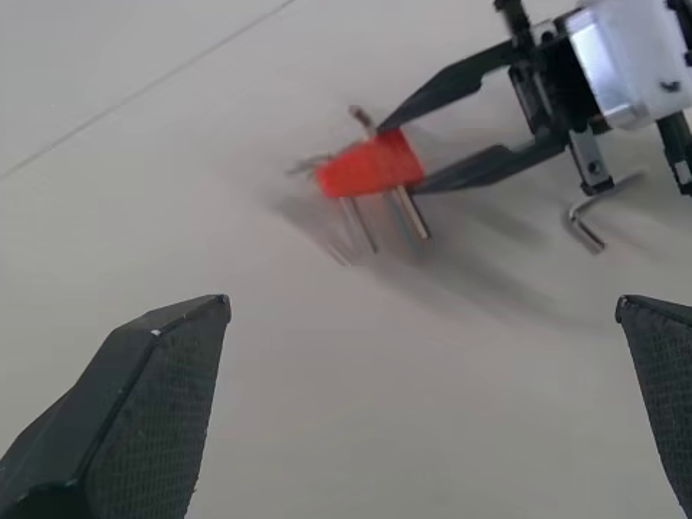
the loose hex key seen at (577,219) distance from point (675,13) - 11 centimetres
camera-nearest of point (246,33) and the loose hex key seen at (577,219) - The loose hex key seen at (577,219)
less depth (point (435,105) vs point (652,308)) - Point (652,308)
point (675,13) z distance from camera - 21 centimetres
viewer distance to point (652,397) - 9 centimetres
camera range to point (537,94) - 23 centimetres
depth to point (541,309) - 26 centimetres
